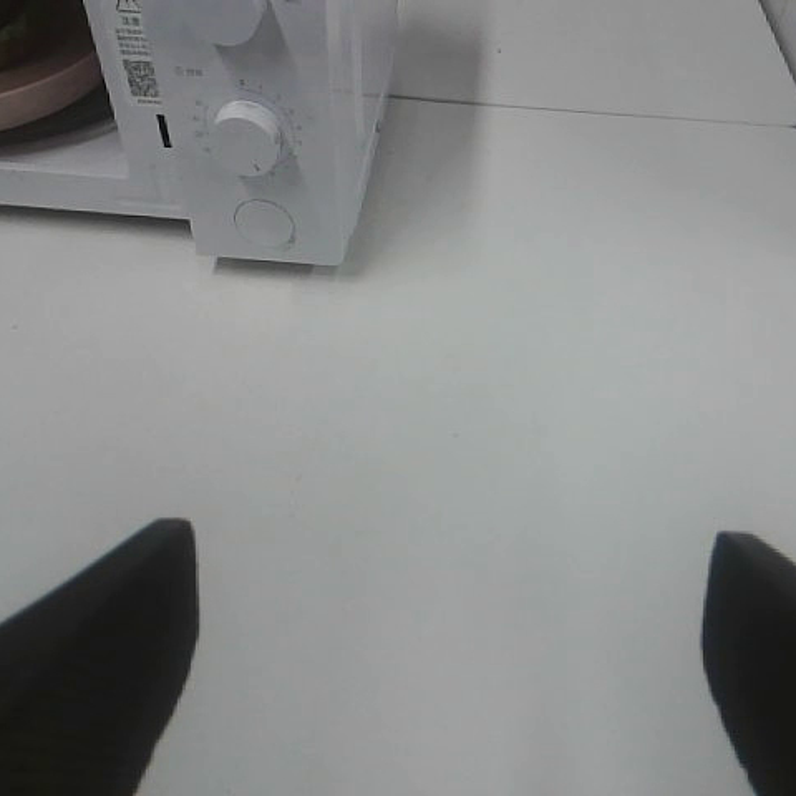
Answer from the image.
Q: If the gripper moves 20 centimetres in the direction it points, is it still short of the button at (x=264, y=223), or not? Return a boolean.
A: True
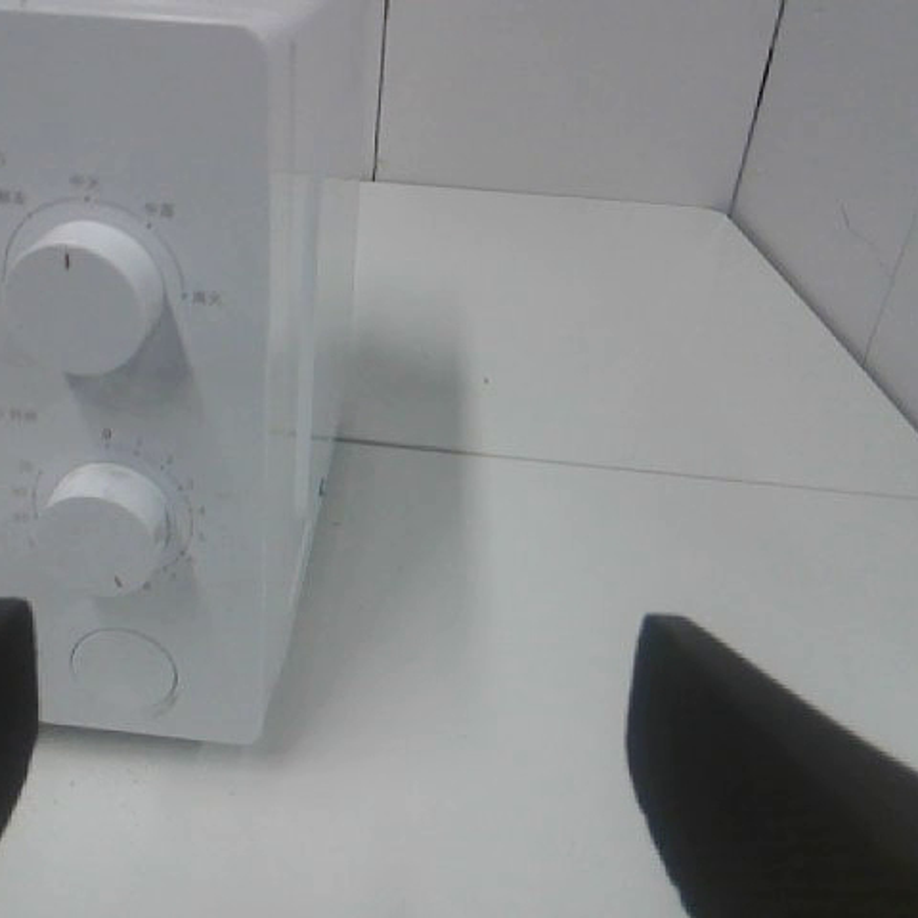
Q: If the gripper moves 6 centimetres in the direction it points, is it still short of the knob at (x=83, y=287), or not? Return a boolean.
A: True
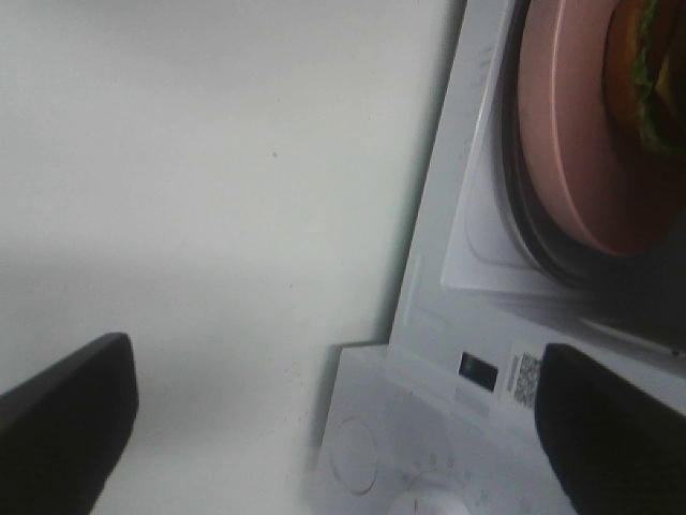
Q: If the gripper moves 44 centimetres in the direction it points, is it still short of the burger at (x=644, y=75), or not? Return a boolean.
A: False
